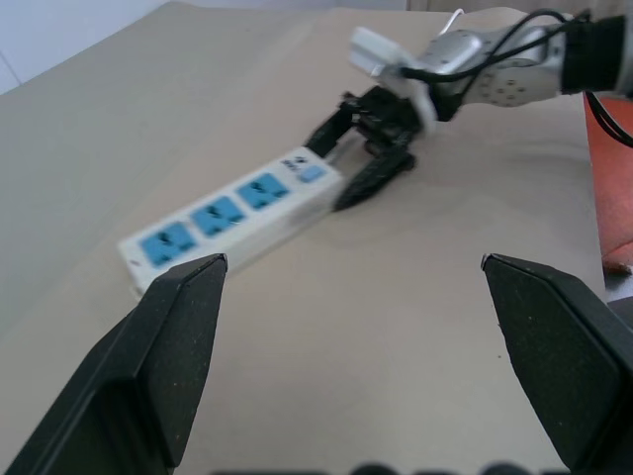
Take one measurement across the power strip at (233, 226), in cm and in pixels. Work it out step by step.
Physical size ≈ 18.9 cm
Endpoints: (133, 278), (338, 172)
Apparent size = sqrt((338 - 133)^2 + (278 - 172)^2) = 231 px
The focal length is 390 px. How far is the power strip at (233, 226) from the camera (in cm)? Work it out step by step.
Distance from the camera = focal length * physical size / apparent size = 390 * 18.9 / 231 = 31.9 cm
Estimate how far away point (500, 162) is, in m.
0.369
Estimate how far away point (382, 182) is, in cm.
34.2
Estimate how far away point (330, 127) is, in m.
0.378
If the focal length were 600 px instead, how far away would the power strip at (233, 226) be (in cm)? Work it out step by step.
Distance from the camera = focal length * physical size / apparent size = 600 * 18.9 / 231 = 49.1 cm
